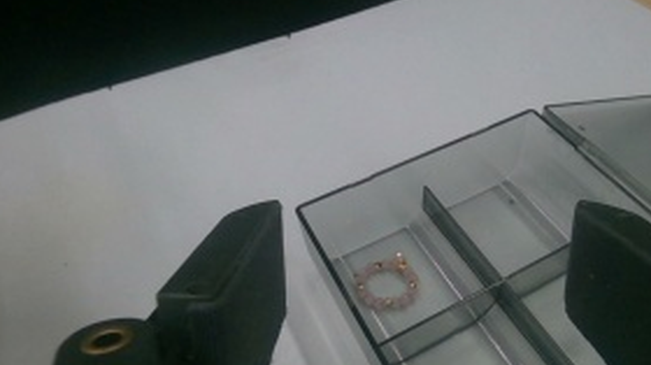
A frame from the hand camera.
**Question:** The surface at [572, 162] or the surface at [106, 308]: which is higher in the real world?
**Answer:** surface at [572, 162]

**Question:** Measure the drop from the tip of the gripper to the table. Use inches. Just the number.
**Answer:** 4.5

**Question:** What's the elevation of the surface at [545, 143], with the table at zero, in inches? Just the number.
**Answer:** 1.4

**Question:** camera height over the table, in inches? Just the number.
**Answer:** 8.0

